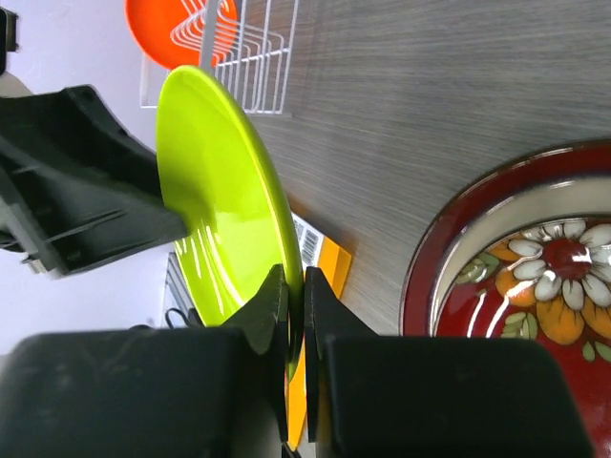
3D dist pixel (519, 26) to pixel (136, 224)	23.9 cm
measured distance pixel (192, 135) to pixel (326, 15)	24.3 cm
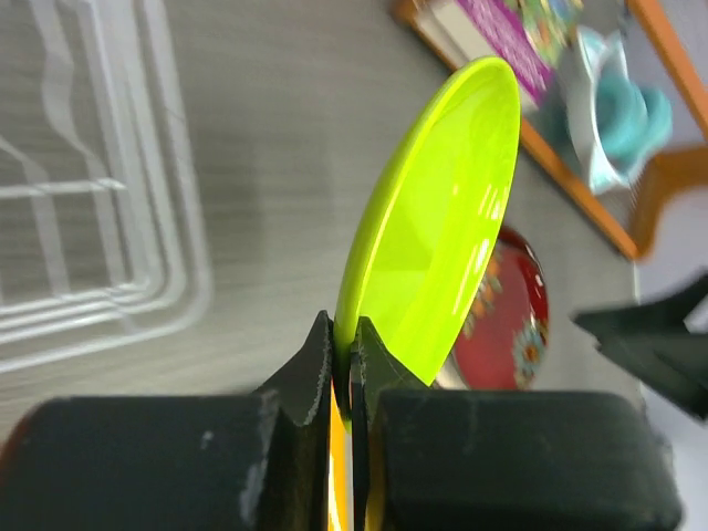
3D dist pixel (587, 249) to pixel (395, 235)	50.2 cm
measured distance pixel (99, 387) to pixel (392, 364)	25.0 cm
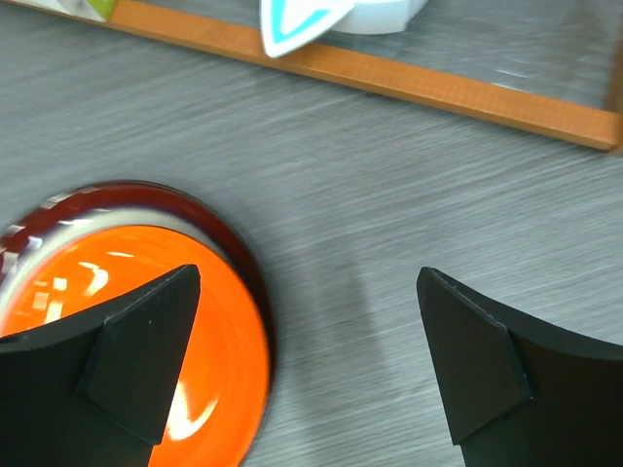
3D dist pixel (563, 273) to pixel (316, 186)	15.9 cm
measured distance pixel (409, 416) to pixel (31, 290)	22.7 cm
